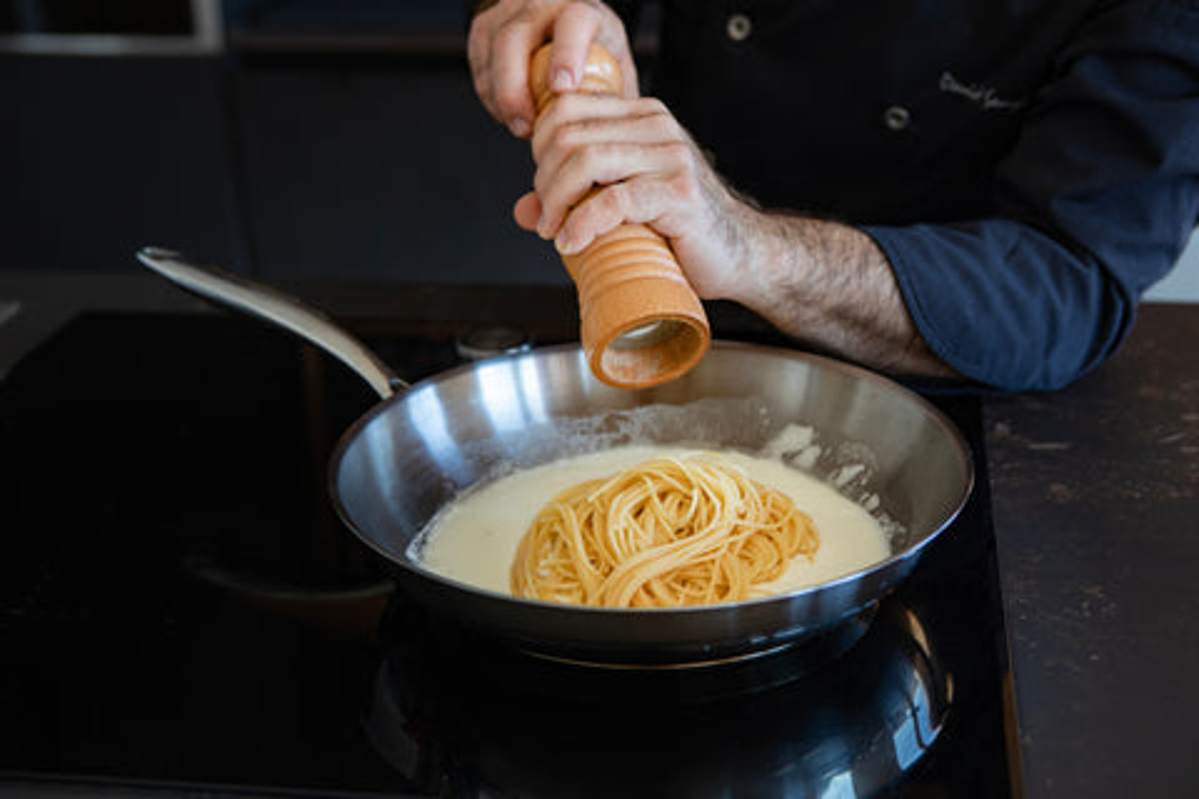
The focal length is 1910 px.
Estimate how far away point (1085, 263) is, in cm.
98.9
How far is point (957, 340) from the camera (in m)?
0.966
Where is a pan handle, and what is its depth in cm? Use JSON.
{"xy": [276, 313], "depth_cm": 91.6}
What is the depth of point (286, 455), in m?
0.935
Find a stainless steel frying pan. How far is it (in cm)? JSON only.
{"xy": [588, 420], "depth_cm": 93.7}
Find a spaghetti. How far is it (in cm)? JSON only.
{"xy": [663, 538], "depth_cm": 83.7}
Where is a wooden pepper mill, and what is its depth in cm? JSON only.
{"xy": [628, 278], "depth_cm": 78.1}
